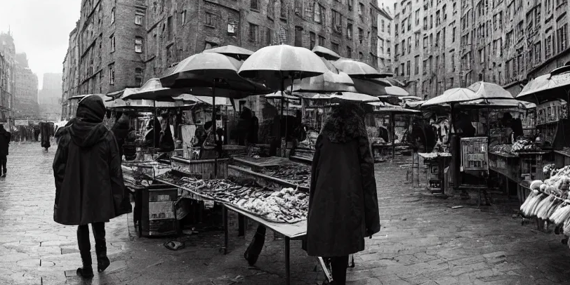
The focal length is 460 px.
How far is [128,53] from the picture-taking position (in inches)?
1438

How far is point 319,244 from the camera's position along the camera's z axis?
4071 mm

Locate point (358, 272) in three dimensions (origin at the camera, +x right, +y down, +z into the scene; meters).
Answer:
(0.82, 1.46, 5.22)

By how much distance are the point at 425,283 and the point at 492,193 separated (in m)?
7.06

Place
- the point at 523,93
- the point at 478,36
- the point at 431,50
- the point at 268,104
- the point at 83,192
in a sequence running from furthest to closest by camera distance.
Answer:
the point at 431,50 → the point at 478,36 → the point at 268,104 → the point at 523,93 → the point at 83,192

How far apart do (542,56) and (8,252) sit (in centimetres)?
2984

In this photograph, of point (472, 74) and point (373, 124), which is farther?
point (472, 74)

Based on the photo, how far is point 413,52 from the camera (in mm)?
64997

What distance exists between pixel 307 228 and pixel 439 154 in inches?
312

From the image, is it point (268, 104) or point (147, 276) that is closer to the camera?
point (147, 276)

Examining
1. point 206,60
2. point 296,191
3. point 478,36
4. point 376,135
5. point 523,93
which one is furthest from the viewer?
point 478,36

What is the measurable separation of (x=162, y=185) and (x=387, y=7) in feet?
239

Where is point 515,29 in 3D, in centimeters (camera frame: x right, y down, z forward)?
(1671, -822, 3354)

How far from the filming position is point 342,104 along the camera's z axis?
13.9ft

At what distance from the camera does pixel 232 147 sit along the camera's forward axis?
9170 mm

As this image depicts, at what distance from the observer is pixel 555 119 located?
25.0 m

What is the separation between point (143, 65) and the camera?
1454 inches

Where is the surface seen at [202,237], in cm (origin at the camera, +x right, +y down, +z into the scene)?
(-122, 140, 679)

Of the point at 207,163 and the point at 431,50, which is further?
the point at 431,50

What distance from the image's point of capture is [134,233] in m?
7.05

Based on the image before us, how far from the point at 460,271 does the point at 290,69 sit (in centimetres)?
355

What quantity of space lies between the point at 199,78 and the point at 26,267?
3.89 metres

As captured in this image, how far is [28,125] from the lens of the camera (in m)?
56.4
